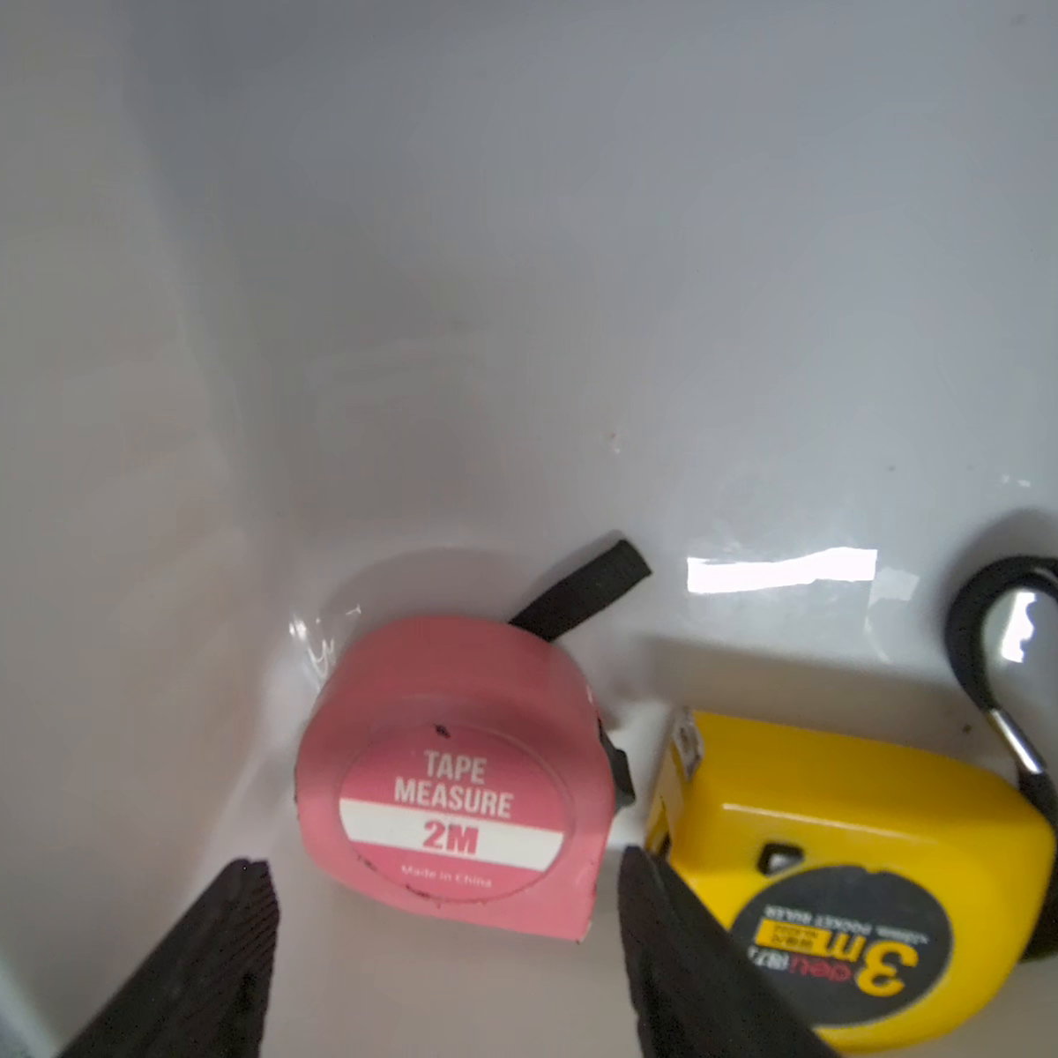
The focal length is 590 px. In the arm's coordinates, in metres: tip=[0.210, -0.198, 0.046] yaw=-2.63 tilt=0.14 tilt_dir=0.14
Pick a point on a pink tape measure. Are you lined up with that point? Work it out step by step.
Pink tape measure: at (449, 777)
Going straight down, the gripper lands at: (458, 823)
Gap right in the picture ~ -0.001 m
Gap up in the picture ~ 0.010 m
Picture right, in the arm's axes = (cos(yaw), sin(yaw)) = (cos(-2.63), sin(-2.63)) = (-0.872, -0.490)
Picture up, in the arm's axes = (-sin(yaw), cos(yaw)) = (0.490, -0.872)
Move = gap right * picture right + gap up * picture up = -0.001 * (-0.872, -0.490) + 0.010 * (0.490, -0.872) = (0.006, -0.008) m
Target = tip + move = (0.210, -0.198) + (0.006, -0.008) = (0.216, -0.206) m
Distance to move = sqrt(0.006**2 + (-0.008)**2) = 0.010 m
Lined up (within 0.02 m)? 0.010 < 0.02, so yes
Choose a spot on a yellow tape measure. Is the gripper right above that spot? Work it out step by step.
Yellow tape measure: at (849, 870)
Going straight down, the gripper lands at: (458, 823)
Gap right in the picture ~ 0.062 m
Gap up in the picture ~ 0.006 m (measured in the arm's xy plane; from this camera angle, the point appears below the landing spot)
Picture right, in the arm's axes = (cos(yaw), sin(yaw)) = (cos(-2.63), sin(-2.63)) = (-0.872, -0.490)
Picture up, in the arm's axes = (-sin(yaw), cos(yaw)) = (0.490, -0.872)
Move = gap right * picture right + gap up * picture up = 0.062 * (-0.872, -0.490) + 0.006 * (0.490, -0.872) = (-0.051, -0.036) m
Target = tip + move = (0.210, -0.198) + (-0.051, -0.036) = (0.159, -0.234) m
Distance to move = sqrt((-0.051)**2 + (-0.036)**2) = 0.062 m
Lined up (within 0.02 m)? 0.062 >= 0.02, so no
